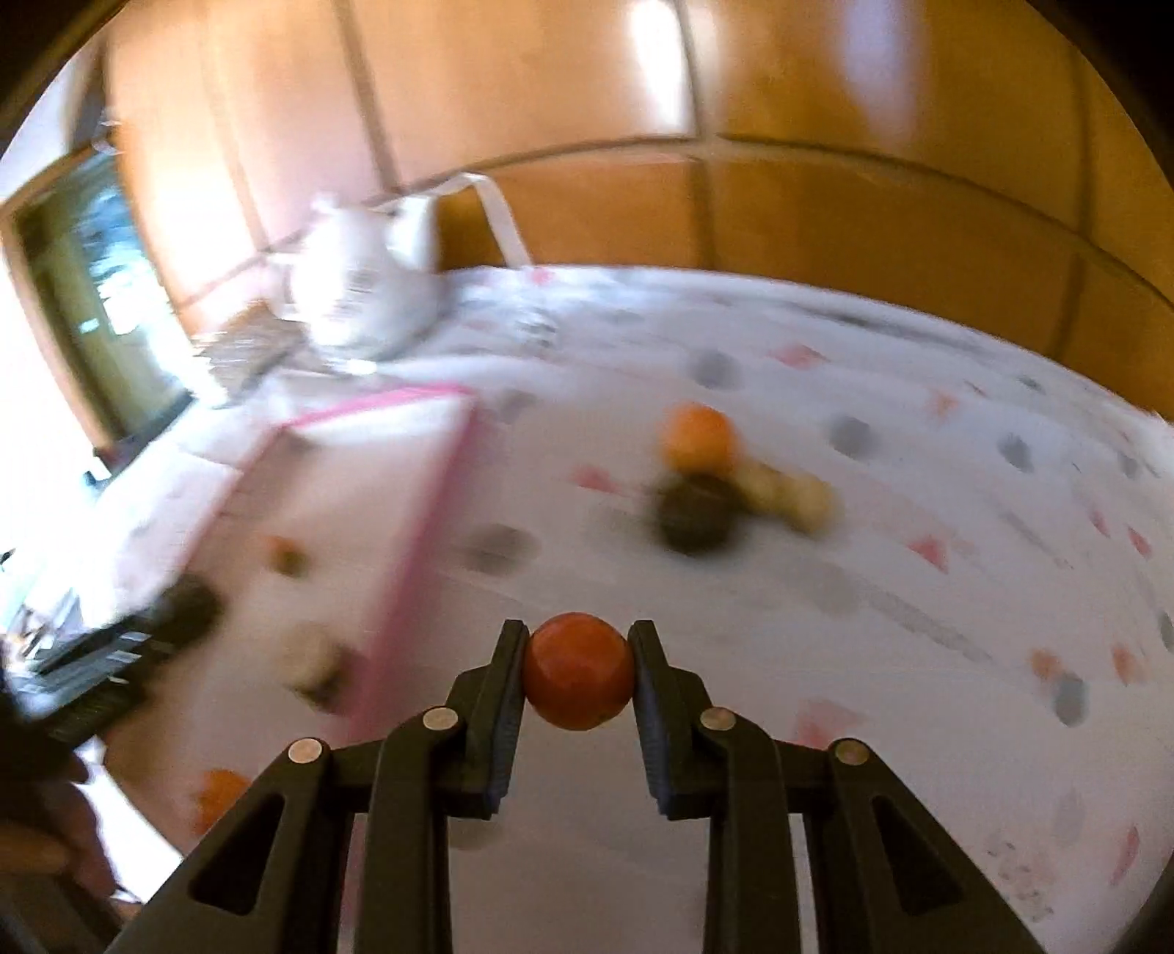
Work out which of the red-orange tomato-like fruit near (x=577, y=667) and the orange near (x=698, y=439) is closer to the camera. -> the red-orange tomato-like fruit
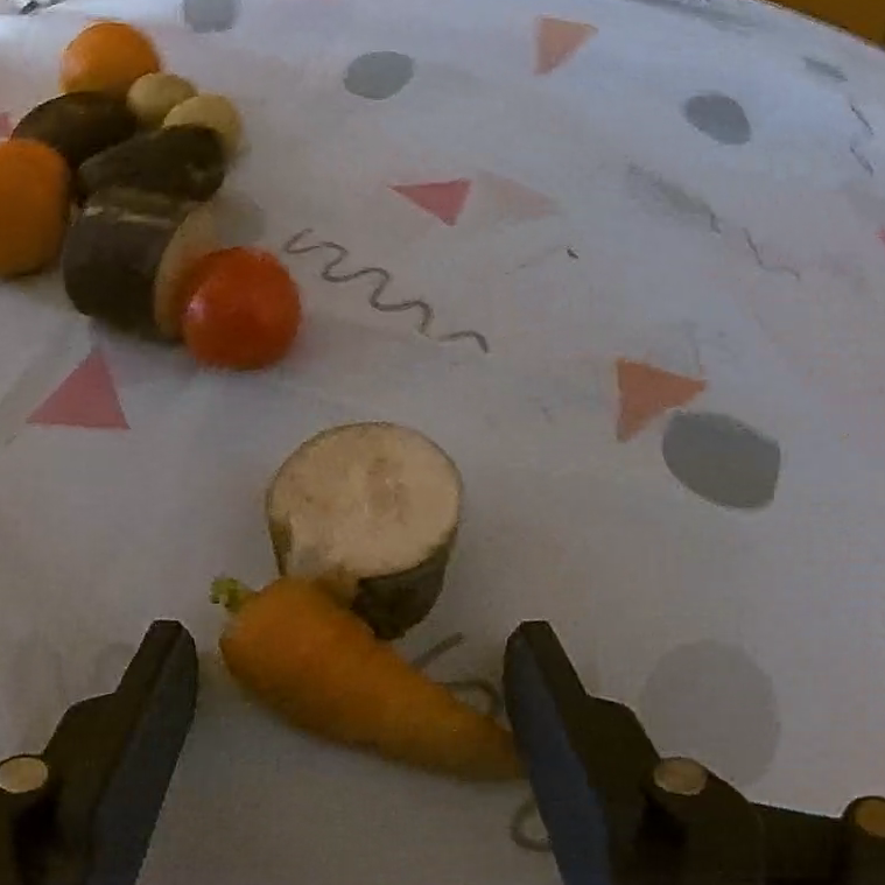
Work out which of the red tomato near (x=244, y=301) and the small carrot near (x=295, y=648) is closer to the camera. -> the small carrot
